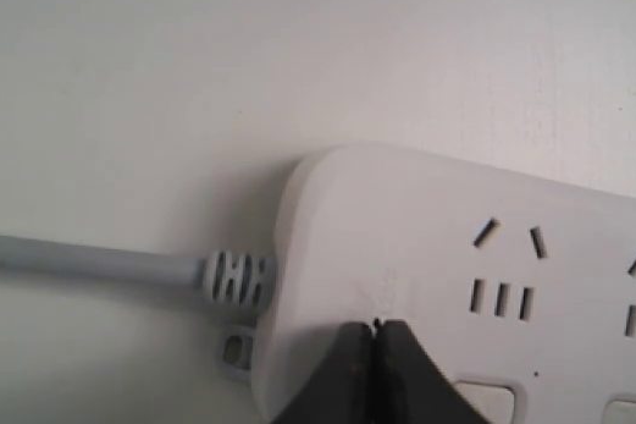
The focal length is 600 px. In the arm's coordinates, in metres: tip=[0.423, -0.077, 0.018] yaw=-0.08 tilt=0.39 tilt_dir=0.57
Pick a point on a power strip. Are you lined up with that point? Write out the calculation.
Power strip: at (592, 318)
Spot straight below the gripper: (327, 337)
Error right in the image ~ 0.056 m
Error up in the image ~ 0.008 m
Image right, in the arm's axes = (cos(yaw), sin(yaw)) = (cos(-0.08), sin(-0.08)) = (0.997, -0.080)
Image up, in the arm's axes = (-sin(yaw), cos(yaw)) = (0.080, 0.997)
Move = error right * image right + error up * image up = 0.056 * (0.997, -0.080) + 0.008 * (0.080, 0.997) = (0.056, 0.003) m
Goal = tip + move = (0.423, -0.077) + (0.056, 0.003) = (0.479, -0.074) m
Length of the move = sqrt(0.056**2 + 0.003**2) = 0.056 m
Lined up (within 0.02 m)? 0.056 >= 0.02, so no
